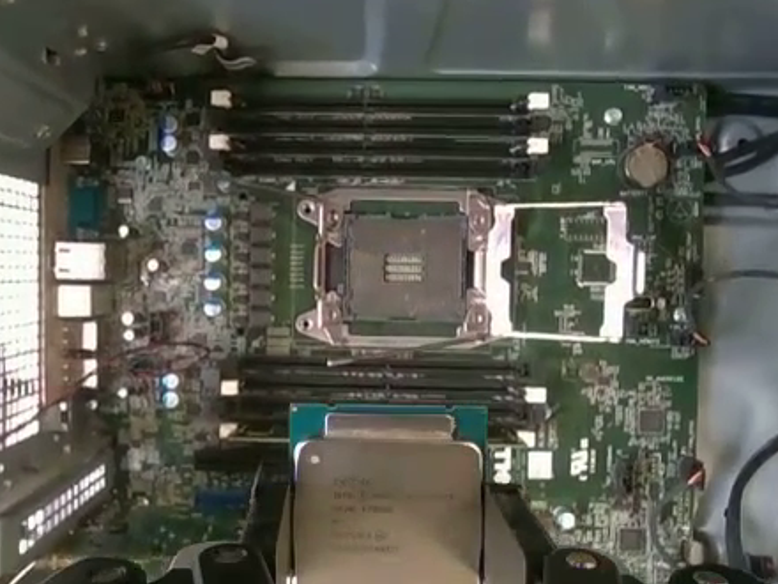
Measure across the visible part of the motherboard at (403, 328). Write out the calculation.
Physical size ≈ 28.7 cm
Endpoints: (98, 323), (699, 333)
Size in pixels = √((699 - 98)² + (333 - 323)²) = 601 px
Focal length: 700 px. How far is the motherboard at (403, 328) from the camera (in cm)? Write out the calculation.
Depth = focal length × physical size / size in pixels = 700 × 28.7 / 601 = 33.4 cm
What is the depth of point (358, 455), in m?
0.161
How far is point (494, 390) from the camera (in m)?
0.335
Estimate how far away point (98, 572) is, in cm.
10.3
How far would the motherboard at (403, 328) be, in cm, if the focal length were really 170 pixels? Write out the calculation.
Depth = focal length × physical size / size in pixels = 170 × 28.7 / 601 = 8.1 cm
